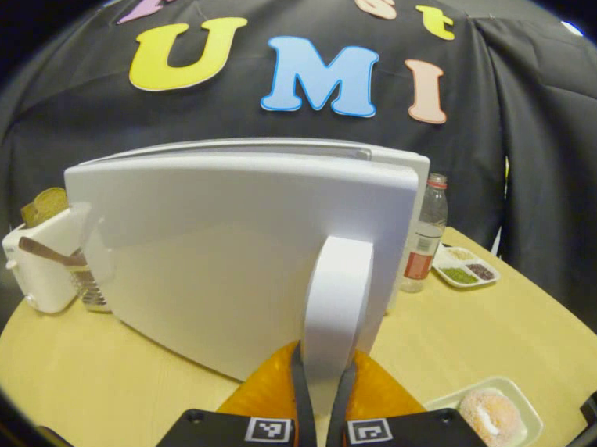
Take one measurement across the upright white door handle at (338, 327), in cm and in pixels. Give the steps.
Physical size ≈ 2.3 cm
Edges: (304, 321), (359, 331)
Apparent size = √((359 - 304)² + (331 - 321)²) = 56 px
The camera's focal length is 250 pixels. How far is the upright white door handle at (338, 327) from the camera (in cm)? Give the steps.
Depth = focal length · physical size / apparent size = 250 · 2.3 / 56 = 10.3 cm
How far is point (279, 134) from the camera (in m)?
0.66
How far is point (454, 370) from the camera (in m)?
0.27
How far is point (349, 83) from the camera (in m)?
0.63
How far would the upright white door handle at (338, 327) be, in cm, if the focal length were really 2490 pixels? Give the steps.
Depth = focal length · physical size / apparent size = 2490 · 2.3 / 56 = 102.3 cm
